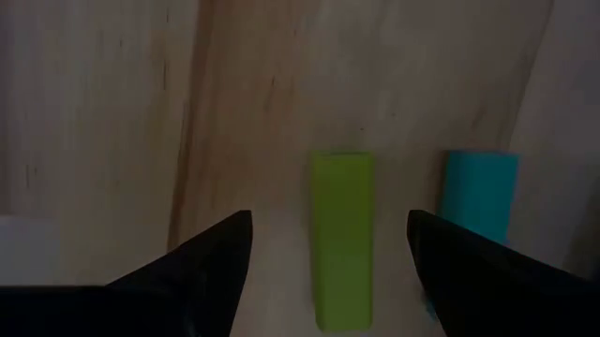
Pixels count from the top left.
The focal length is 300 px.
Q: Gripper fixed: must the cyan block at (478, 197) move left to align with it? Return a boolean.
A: True
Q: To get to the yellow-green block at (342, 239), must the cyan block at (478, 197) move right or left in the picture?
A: Left.
